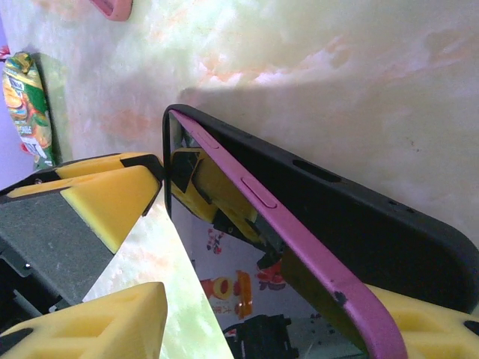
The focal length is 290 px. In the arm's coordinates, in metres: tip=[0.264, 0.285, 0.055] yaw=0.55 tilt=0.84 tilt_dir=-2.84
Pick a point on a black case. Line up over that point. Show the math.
Black case: at (401, 250)
Where the gripper would land: (319, 249)
Error right in the picture ≈ 0.034 m
Error up in the picture ≈ 0.017 m
Picture right, in the arm's axes = (cos(yaw), sin(yaw)) = (cos(0.55), sin(0.55)) = (0.853, 0.523)
Picture up, in the arm's axes = (-sin(yaw), cos(yaw)) = (-0.523, 0.853)
Move = error right · picture right + error up · picture up = 0.034 · (0.853, 0.523) + 0.017 · (-0.523, 0.853) = (0.020, 0.032) m
Goal = tip + move = (0.264, 0.285) + (0.020, 0.032) = (0.284, 0.317) m
Length of the move = √(0.020² + 0.032²) = 0.038 m
Already lined up (within 0.02 m)? 0.038 ≥ 0.02, so no
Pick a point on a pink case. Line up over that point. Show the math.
Pink case: at (292, 231)
Where the gripper would land: (319, 249)
Error right in the picture ≈ 0.016 m, after correcting for the viewing angle (in raw pixels, the point is left of the landing spot)
Error up in the picture ≈ 0.026 m
Picture right, in the arm's axes = (cos(yaw), sin(yaw)) = (cos(0.55), sin(0.55)) = (0.853, 0.523)
Picture up, in the arm's axes = (-sin(yaw), cos(yaw)) = (-0.523, 0.853)
Move = error right · picture right + error up · picture up = 0.016 · (0.853, 0.523) + 0.026 · (-0.523, 0.853) = (0.000, 0.031) m
Goal = tip + move = (0.264, 0.285) + (0.000, 0.031) = (0.264, 0.316) m
Length of the move = √(0.000² + 0.031²) = 0.031 m
Already lined up (within 0.02 m)? 0.031 ≥ 0.02, so no
